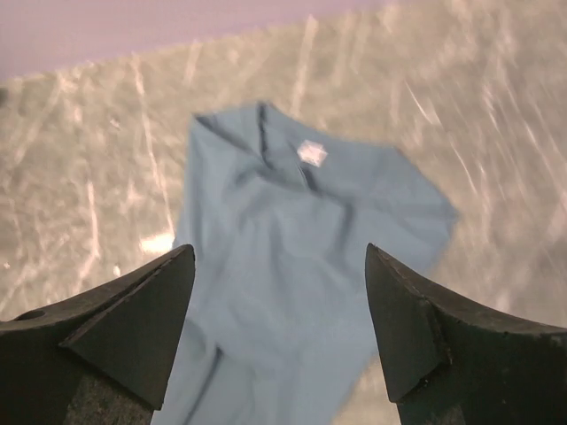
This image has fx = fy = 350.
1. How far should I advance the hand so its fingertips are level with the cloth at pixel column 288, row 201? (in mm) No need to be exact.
About 184 millimetres
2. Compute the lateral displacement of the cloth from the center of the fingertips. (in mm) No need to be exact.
1 millimetre to the right
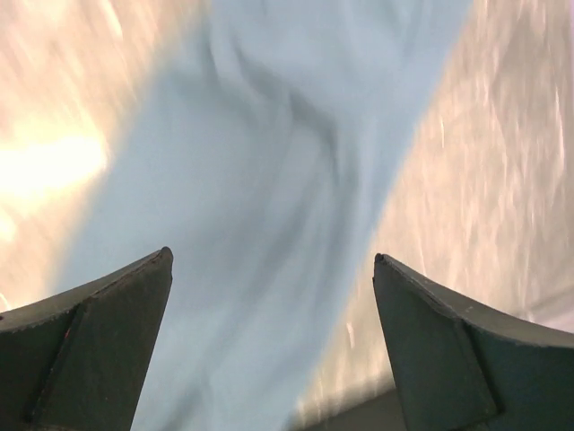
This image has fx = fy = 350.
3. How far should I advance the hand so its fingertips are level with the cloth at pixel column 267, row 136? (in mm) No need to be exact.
About 193 millimetres
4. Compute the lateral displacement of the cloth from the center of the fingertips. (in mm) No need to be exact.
14 millimetres to the left
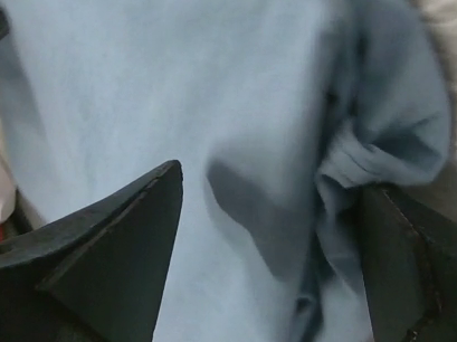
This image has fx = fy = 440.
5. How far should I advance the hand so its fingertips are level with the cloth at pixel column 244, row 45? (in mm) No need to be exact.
About 19 millimetres
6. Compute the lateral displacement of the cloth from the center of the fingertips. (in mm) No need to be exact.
6 millimetres to the left
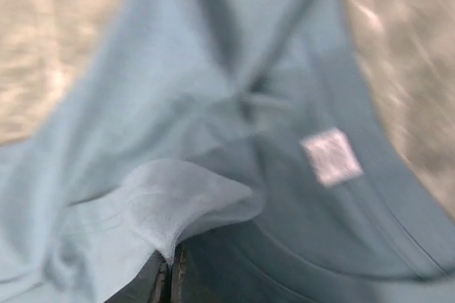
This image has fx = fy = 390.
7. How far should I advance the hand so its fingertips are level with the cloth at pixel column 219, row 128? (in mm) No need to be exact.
About 105 millimetres
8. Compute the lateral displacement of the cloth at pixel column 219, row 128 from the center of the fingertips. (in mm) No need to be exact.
24 millimetres to the right
